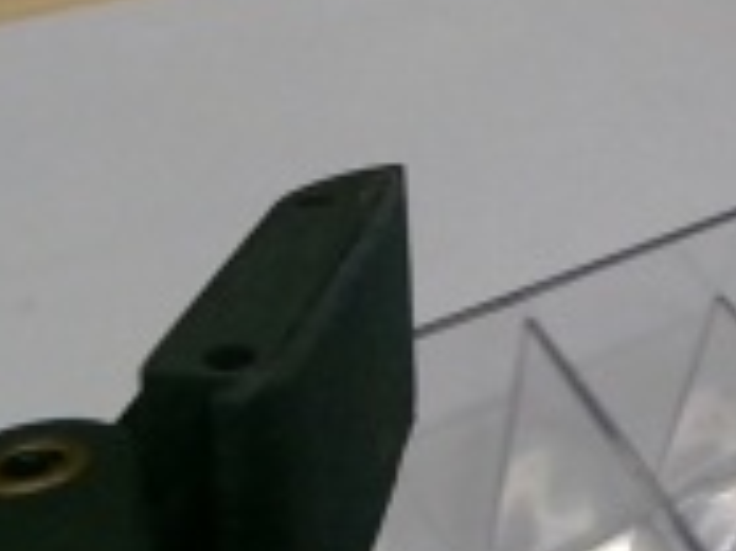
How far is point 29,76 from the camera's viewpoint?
35.6cm

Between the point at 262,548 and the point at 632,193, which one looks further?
the point at 632,193

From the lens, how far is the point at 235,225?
1.044ft

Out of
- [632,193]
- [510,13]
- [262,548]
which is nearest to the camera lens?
[262,548]

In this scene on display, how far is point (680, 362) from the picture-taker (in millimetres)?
206

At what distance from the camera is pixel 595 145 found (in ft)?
1.116

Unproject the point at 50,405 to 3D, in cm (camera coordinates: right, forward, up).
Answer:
(-6.8, 28.1, -2.9)

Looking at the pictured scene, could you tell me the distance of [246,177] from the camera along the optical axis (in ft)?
1.081

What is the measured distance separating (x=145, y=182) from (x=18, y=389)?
7.0cm

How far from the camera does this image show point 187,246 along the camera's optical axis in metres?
0.313

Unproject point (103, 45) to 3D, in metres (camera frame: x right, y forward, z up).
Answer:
(-0.075, 0.366, 0.069)

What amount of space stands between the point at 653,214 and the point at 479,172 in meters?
0.052

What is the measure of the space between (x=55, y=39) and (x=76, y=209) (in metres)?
0.072

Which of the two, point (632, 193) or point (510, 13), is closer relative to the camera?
point (632, 193)

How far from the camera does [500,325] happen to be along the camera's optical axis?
0.565ft

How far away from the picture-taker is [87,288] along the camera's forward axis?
305 millimetres

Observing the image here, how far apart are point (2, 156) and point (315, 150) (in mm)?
80

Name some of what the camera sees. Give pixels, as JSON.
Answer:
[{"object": "clear glossy plastic organizer", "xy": [659, 505]}]
